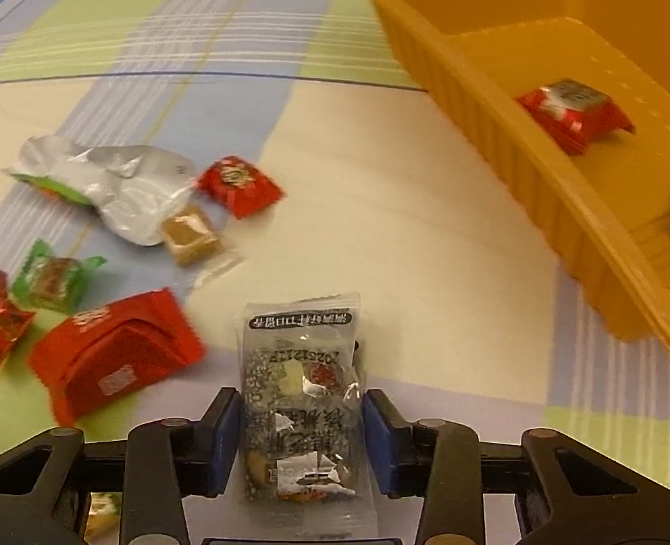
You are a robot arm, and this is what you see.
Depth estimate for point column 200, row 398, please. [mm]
179 mm
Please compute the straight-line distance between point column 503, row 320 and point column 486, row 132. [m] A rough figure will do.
0.08 m
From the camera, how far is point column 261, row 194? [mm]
225 mm
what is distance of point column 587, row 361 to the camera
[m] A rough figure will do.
0.18 m
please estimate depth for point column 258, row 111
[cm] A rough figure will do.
27 cm
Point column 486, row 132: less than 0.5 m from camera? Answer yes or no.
Yes
